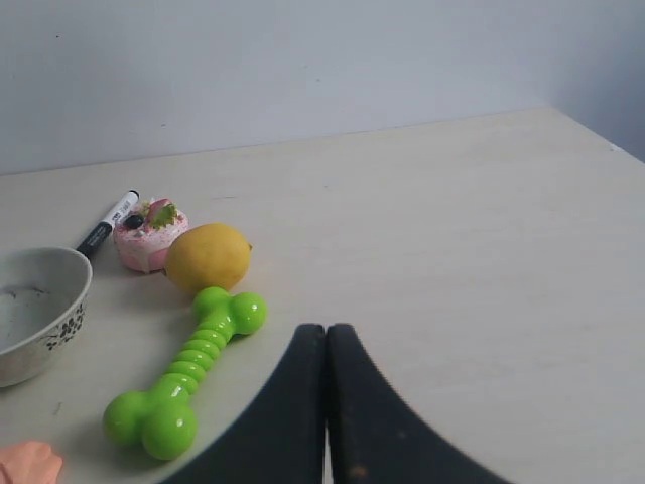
Can you tell me whether the green bone toy @ (183, 375) or the surface at (353, 366) is closer to the camera?

In the comparison between the green bone toy @ (183, 375) and the surface at (353, 366), the closer to the camera is the surface at (353, 366).

What's the range from the camera to the surface at (103, 396)? Measure in m. A rough figure will do.

Relative to the camera, the surface at (103, 396) sits at a depth of 0.34 m.

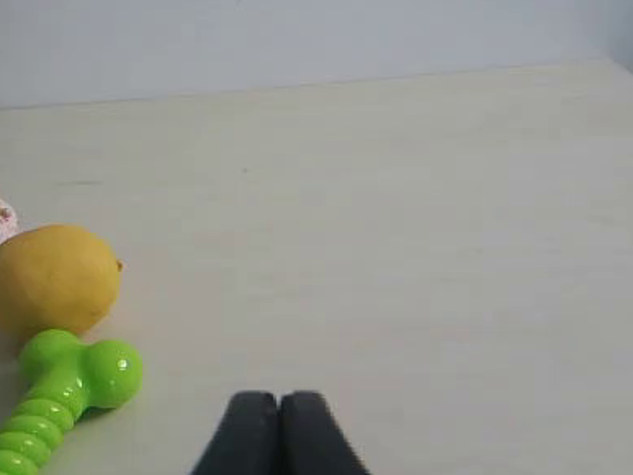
Can you tell me whether the surface at (213, 189) or the surface at (599, 100) is closer to the camera?

In the comparison between the surface at (213, 189) and the surface at (599, 100), the closer to the camera is the surface at (213, 189).

What's the range from the camera to the surface at (323, 162)? Measure in m. A rough figure will do.

Relative to the camera, the surface at (323, 162) sits at a depth of 0.58 m.

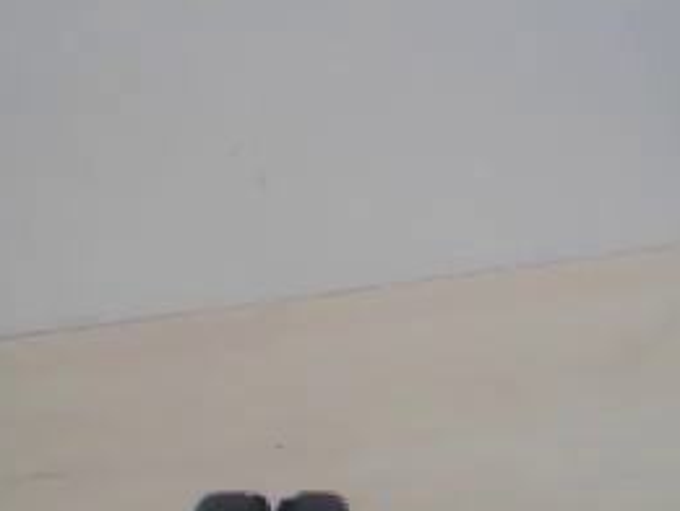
Can you tell me whether the surface at (259, 444) or the surface at (618, 121) is closer to the camera?

In the comparison between the surface at (259, 444) and the surface at (618, 121), the closer to the camera is the surface at (259, 444).

What's the range from the camera to the surface at (280, 160)? Measure in m. A rough figure will do.

Relative to the camera, the surface at (280, 160) sits at a depth of 0.71 m.

